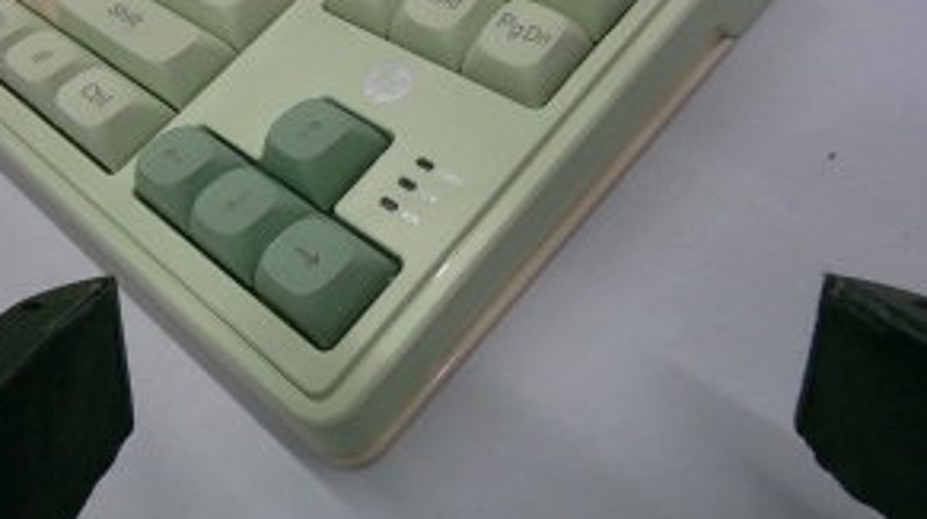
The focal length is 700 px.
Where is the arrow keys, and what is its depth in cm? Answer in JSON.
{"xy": [269, 208], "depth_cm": 12.0}
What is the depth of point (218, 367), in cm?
13.6
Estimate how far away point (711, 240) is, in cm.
13.1
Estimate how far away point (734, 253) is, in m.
0.129
